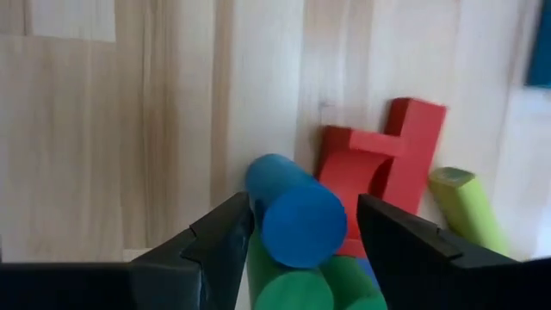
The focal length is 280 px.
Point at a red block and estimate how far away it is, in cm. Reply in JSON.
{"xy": [375, 164], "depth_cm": 14.6}
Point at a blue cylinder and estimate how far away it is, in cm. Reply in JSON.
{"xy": [299, 210], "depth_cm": 9.1}
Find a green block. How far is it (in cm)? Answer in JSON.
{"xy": [286, 288], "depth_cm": 9.3}
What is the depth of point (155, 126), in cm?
13.3
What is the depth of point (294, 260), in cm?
9.3
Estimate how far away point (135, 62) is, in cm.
12.7
